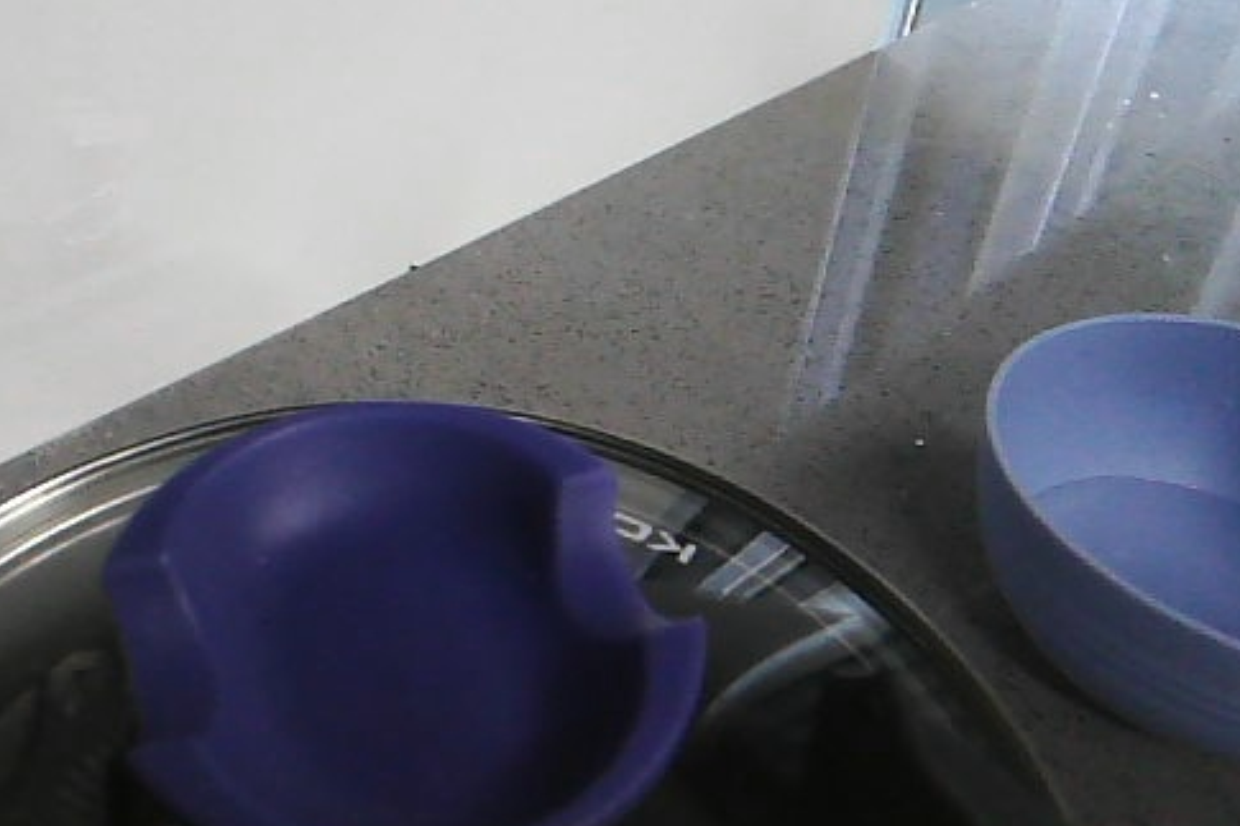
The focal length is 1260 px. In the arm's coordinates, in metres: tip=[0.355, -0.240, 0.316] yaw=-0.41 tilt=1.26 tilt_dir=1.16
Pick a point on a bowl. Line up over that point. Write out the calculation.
Bowl: at (1141, 430)
Where the gripper would land: (477, 756)
Error right in the image ≈ 0.215 m
Error up in the image ≈ 0.236 m
Image right, in the arm's axes = (cos(yaw), sin(yaw)) = (cos(-0.41), sin(-0.41)) = (0.917, -0.399)
Image up, in the arm's axes = (-sin(yaw), cos(yaw)) = (0.399, 0.917)
Move = error right × image right + error up × image up = 0.215 × (0.917, -0.399) + 0.236 × (0.399, 0.917) = (0.291, 0.131) m
New position = tip + move = (0.355, -0.240) + (0.291, 0.131) = (0.646, -0.109) m
Distance to move = √(0.291² + 0.131²) = 0.319 m
Lined up to begin with (within 0.02 m)? 0.319 ≥ 0.02, so no
